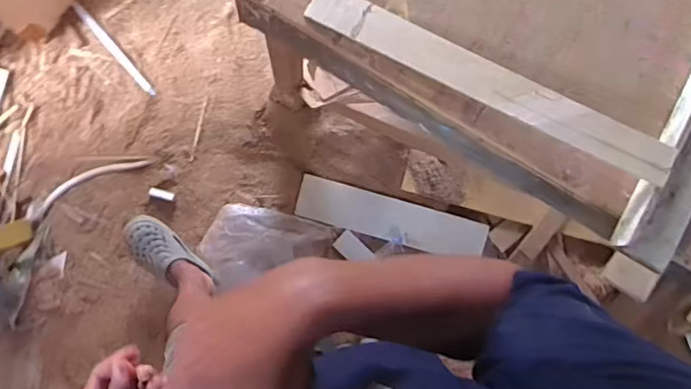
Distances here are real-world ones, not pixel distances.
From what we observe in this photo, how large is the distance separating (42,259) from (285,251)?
69.4 cm

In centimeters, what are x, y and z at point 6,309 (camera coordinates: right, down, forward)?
(-96.8, 32.8, 147.2)

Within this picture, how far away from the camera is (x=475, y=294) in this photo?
1.379 feet

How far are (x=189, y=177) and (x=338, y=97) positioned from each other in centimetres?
56.0

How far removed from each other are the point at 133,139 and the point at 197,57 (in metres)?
0.313

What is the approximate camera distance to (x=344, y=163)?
1.554m

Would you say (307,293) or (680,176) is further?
(680,176)

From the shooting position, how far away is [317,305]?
0.352m

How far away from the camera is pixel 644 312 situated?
5.250 feet

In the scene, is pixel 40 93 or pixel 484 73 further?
pixel 40 93

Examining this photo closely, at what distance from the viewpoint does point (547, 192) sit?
90.2 cm

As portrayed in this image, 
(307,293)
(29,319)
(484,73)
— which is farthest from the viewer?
(29,319)

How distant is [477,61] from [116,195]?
3.743ft

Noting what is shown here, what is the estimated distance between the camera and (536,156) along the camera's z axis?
2.662 ft

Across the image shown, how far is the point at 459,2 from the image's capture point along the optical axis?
85.2 centimetres

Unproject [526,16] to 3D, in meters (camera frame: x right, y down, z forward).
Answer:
(0.300, -0.295, 0.854)

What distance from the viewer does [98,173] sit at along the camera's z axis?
1.502 metres

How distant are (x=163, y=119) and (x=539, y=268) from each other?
1230 mm

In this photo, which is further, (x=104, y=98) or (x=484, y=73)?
(x=104, y=98)

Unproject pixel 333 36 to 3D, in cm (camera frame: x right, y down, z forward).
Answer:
(-1.8, -24.9, 81.3)

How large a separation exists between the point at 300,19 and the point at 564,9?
43.8cm

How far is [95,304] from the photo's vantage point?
1.503 m

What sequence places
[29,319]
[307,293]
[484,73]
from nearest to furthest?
[307,293], [484,73], [29,319]
